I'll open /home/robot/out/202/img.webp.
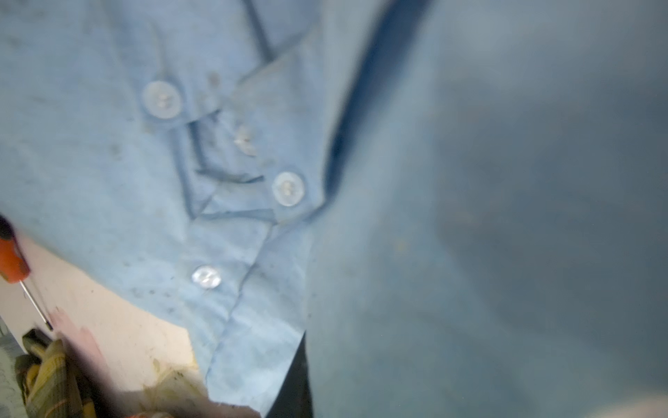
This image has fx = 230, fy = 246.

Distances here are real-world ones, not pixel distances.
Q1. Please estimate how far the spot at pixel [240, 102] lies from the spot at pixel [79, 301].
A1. Approximately 31.3cm

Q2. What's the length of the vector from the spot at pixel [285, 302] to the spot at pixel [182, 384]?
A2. Approximately 19.1cm

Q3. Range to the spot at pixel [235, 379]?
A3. Approximately 11.7cm

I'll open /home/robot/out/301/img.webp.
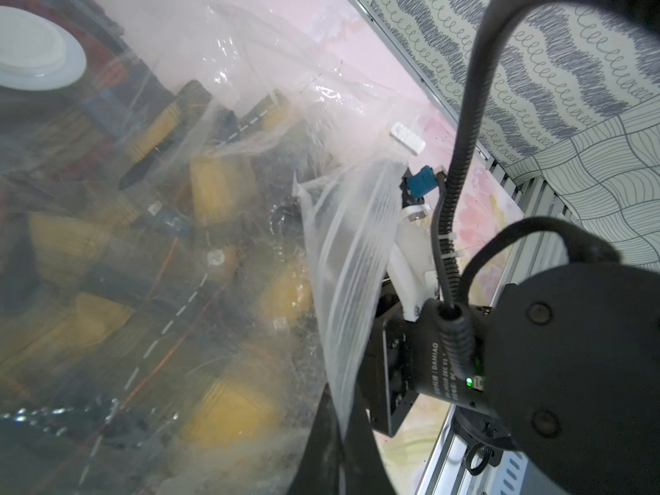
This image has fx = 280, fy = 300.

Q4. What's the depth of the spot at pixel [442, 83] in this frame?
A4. Approximately 45.2cm

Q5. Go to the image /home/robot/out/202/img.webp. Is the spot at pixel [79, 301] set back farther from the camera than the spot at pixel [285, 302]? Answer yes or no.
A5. Yes

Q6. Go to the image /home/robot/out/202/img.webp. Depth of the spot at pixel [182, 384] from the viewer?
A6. Approximately 20.8cm

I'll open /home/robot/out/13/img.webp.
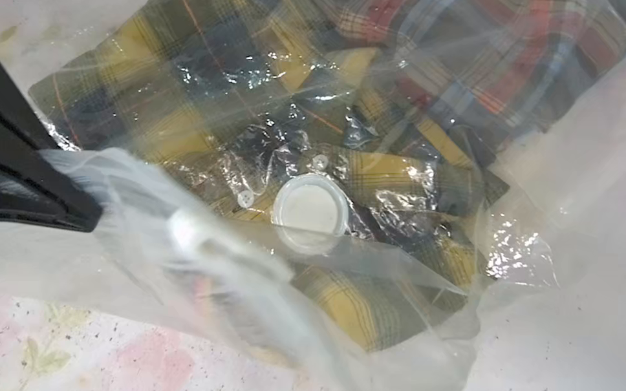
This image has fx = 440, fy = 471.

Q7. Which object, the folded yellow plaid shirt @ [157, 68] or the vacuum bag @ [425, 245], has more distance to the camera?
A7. The folded yellow plaid shirt

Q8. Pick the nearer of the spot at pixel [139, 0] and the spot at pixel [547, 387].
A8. The spot at pixel [547, 387]

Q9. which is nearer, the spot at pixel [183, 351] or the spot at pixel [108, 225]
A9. The spot at pixel [108, 225]

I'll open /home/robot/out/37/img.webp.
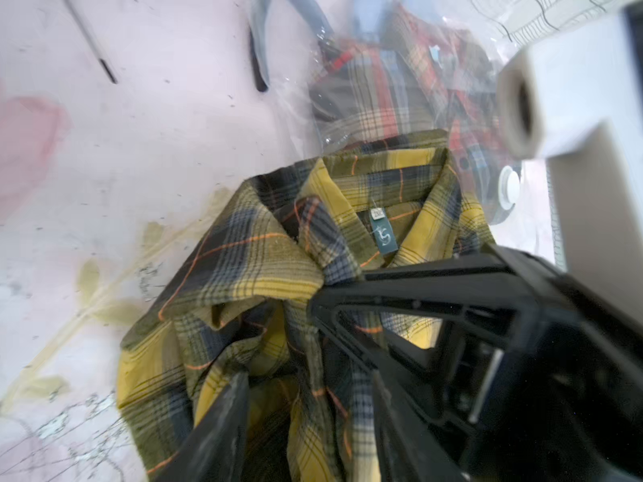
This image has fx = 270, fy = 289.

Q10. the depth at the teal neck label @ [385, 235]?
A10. Approximately 21.7cm

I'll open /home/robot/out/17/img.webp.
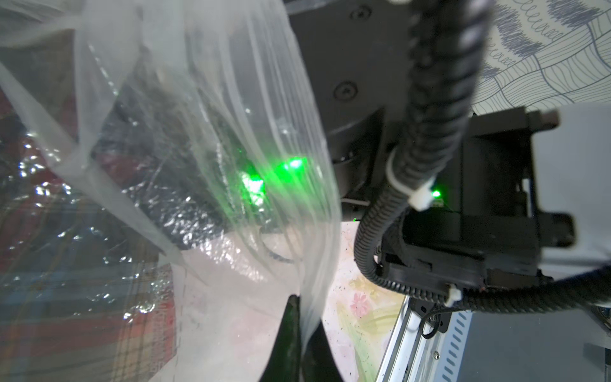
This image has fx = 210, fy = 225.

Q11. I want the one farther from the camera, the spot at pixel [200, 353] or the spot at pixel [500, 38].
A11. The spot at pixel [500, 38]

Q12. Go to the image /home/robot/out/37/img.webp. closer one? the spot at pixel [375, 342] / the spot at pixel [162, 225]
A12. The spot at pixel [375, 342]

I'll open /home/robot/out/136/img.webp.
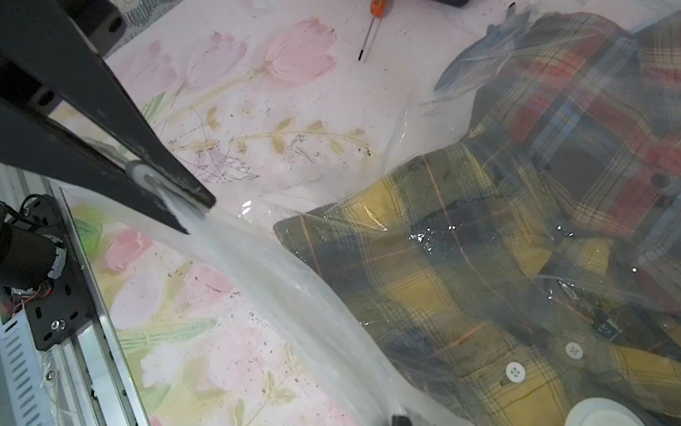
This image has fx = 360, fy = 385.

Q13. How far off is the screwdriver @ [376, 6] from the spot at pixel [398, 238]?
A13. Approximately 32.0cm

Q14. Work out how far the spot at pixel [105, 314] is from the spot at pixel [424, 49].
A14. Approximately 48.9cm

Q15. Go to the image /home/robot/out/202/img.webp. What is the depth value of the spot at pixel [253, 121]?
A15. Approximately 7.4cm

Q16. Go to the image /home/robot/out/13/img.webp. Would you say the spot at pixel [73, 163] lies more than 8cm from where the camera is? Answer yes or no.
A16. Yes

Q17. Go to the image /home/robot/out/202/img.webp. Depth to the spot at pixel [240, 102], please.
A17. Approximately 7.3cm

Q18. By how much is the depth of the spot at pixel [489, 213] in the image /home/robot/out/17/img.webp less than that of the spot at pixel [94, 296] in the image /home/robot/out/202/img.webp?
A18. 13.6cm

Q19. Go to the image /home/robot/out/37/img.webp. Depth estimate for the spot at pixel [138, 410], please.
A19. Approximately 15.8cm

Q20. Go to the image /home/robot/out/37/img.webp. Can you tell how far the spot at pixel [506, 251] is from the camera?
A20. Approximately 11.9cm

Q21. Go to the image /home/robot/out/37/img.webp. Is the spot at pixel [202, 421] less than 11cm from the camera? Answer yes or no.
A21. Yes

